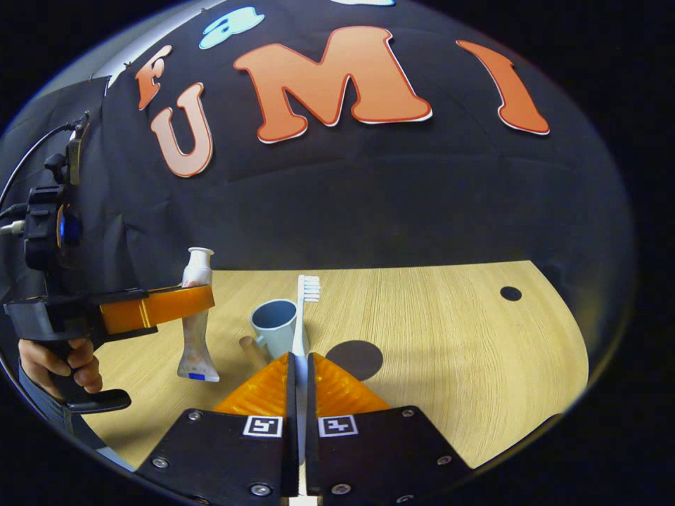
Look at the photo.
- How far away from the viewer does the dark round coaster located at (357, 357) sit in centimeters? Roughly is fine. Number only.
= 29
- Estimate how far from the lens the spot at pixel (422, 396) is. (in centimeters) Roughly is fine. Number only.
= 21
- depth of the spot at pixel (404, 398)
(in centimeters) Roughly is fine. Number only.
= 21
- Which one's further back, the spot at pixel (268, 374) or the spot at pixel (168, 230)?
= spot at pixel (168, 230)
- Give the range difference of the spot at pixel (130, 176) relative to the spot at pixel (487, 296). (in centimeters) Roughly is fine. Number only.
= 16
- What distance separates the spot at pixel (422, 396) from the dark round coaster located at (357, 357) in centimeters? Roughly is fine. Number only.
= 12
